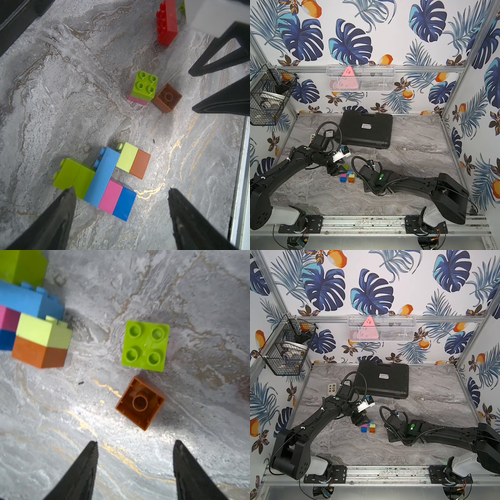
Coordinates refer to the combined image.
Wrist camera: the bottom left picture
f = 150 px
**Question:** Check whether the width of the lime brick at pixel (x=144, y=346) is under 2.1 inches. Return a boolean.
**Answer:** True

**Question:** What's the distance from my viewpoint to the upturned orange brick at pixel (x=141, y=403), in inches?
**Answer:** About 5.1 inches.

